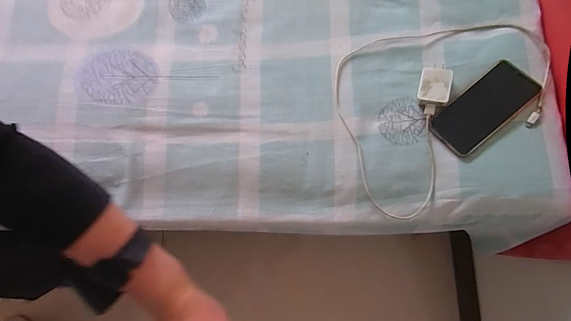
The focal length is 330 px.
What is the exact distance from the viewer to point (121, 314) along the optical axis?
0.85 m

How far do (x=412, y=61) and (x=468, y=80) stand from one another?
0.09 meters

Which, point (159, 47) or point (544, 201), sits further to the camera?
point (159, 47)

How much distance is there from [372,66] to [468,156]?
204 mm

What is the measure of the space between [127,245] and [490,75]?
55.2 centimetres

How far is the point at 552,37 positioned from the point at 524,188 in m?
0.34

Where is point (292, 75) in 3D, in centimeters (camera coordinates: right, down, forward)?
(1.1, -13.9, 54.1)

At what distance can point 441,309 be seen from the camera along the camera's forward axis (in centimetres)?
89.4

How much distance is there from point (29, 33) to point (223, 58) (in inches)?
13.00

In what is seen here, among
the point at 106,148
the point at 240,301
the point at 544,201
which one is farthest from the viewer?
the point at 240,301

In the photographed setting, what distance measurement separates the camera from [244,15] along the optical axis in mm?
566

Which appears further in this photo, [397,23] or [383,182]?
[397,23]

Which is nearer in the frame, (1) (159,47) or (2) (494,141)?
(2) (494,141)

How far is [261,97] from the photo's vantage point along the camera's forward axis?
0.53m

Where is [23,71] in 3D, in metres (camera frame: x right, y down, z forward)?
(-0.424, -0.144, 0.535)

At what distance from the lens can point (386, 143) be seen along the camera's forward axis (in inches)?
20.14

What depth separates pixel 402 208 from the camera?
49.8 centimetres

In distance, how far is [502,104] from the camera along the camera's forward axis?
493mm

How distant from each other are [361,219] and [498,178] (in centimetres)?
20.4

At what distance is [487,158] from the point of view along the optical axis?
487 mm

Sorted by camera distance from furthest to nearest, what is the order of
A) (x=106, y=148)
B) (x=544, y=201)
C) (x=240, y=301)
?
(x=240, y=301) > (x=106, y=148) > (x=544, y=201)

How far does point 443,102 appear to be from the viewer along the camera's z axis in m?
0.51

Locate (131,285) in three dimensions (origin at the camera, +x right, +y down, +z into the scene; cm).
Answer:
(-15.5, 12.5, 33.1)
